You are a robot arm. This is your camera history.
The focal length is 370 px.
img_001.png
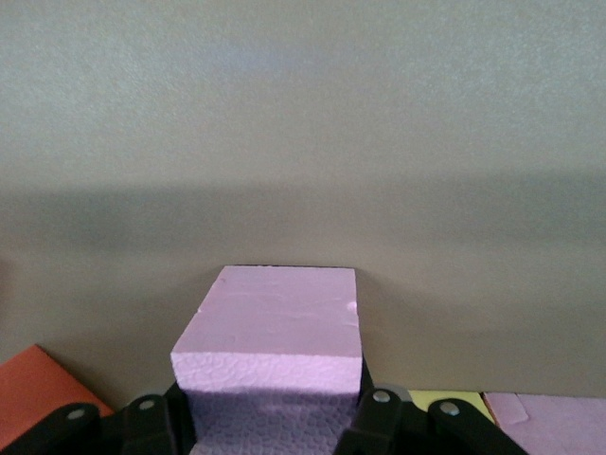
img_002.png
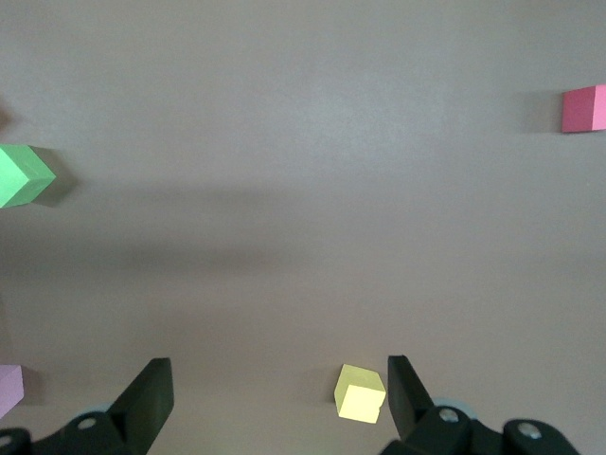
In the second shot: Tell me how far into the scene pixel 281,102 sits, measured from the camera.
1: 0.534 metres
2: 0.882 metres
1
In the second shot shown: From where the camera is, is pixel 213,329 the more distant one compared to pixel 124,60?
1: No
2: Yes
2
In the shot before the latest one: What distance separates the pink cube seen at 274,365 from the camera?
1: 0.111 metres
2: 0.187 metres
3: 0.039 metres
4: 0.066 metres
1
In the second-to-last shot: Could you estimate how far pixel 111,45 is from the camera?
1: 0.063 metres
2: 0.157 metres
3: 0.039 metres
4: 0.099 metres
2
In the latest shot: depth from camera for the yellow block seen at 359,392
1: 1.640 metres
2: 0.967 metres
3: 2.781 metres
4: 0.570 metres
4
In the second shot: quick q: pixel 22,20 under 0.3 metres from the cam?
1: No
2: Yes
1
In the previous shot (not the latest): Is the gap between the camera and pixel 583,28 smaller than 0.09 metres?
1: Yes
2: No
2
